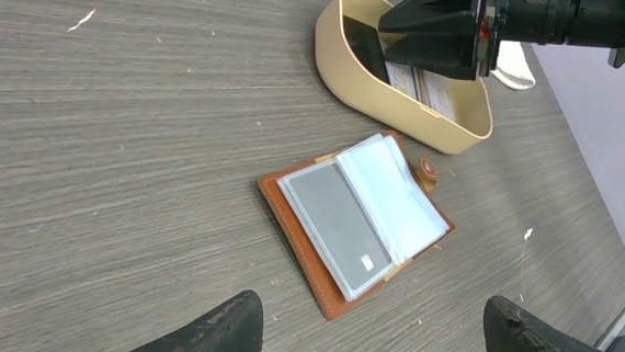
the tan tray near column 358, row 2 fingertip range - 340mm
